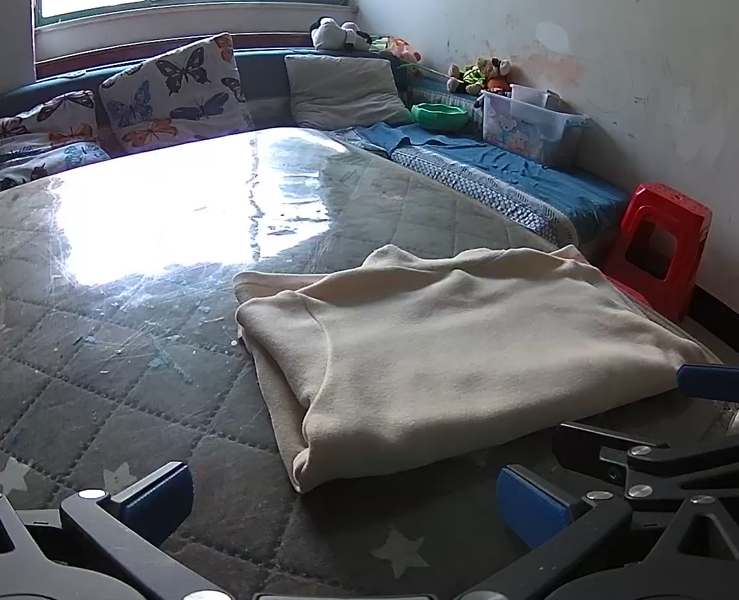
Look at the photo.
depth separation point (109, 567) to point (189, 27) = 226.1 cm.
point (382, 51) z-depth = 236.8 cm.
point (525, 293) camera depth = 29.6 cm.
